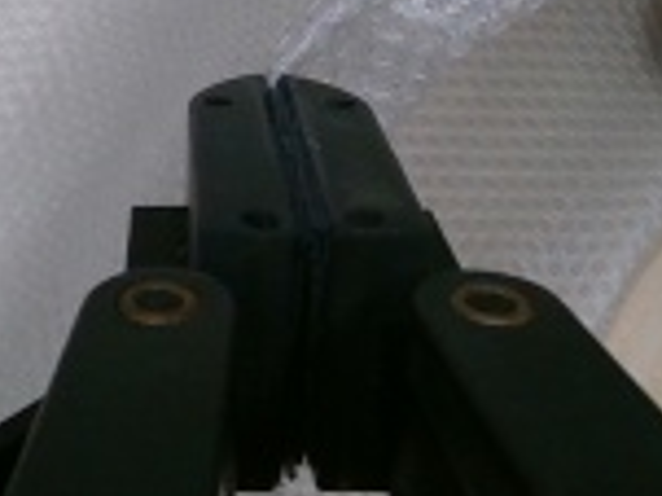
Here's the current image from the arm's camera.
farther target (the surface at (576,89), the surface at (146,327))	The surface at (576,89)
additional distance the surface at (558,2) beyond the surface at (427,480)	115 mm
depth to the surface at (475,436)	67 mm
